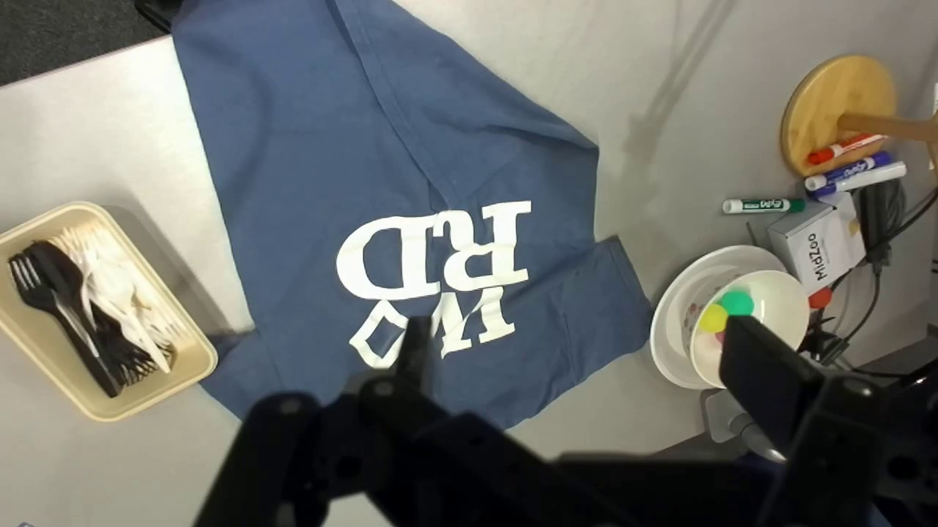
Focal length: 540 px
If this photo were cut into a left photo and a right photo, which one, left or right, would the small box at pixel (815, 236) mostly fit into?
Right.

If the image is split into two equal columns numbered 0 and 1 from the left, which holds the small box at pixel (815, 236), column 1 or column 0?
Column 1.

